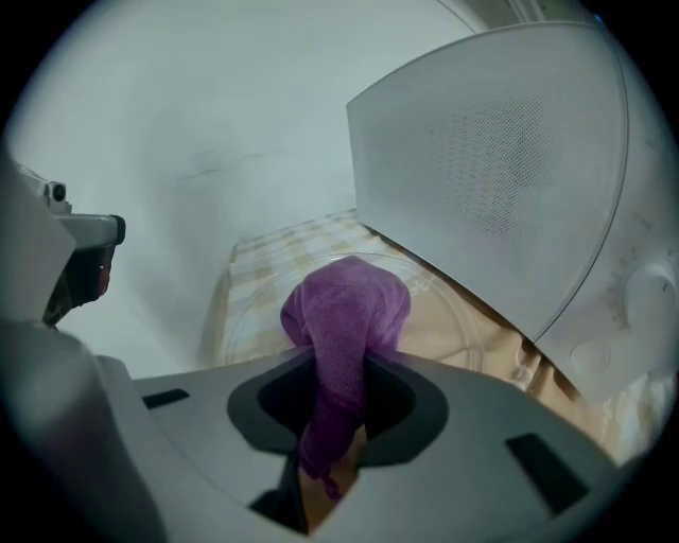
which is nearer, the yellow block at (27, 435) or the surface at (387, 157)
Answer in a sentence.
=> I can't see the yellow block here.
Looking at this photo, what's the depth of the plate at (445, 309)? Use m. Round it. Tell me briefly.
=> 0.15 metres from the camera.
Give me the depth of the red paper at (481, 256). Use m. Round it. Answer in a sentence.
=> I can't answer that: there isn't a red paper in the photo.
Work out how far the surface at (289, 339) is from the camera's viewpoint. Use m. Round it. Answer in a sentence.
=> It's roughly 0.15 metres from the lens.
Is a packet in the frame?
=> no
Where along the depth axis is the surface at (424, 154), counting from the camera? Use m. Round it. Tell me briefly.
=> About 0.14 metres.
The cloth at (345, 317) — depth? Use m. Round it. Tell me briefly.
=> 0.10 metres.
